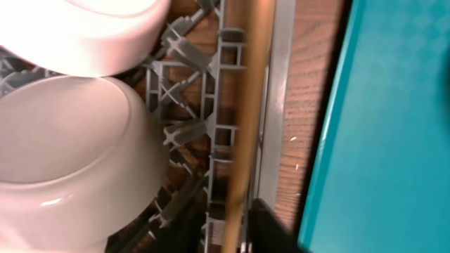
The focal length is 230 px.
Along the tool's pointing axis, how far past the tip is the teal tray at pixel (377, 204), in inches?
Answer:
3.4 inches
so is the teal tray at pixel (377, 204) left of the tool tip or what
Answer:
no
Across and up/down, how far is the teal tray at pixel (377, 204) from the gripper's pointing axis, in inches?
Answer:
right by 5.6 inches; down by 3.3 inches
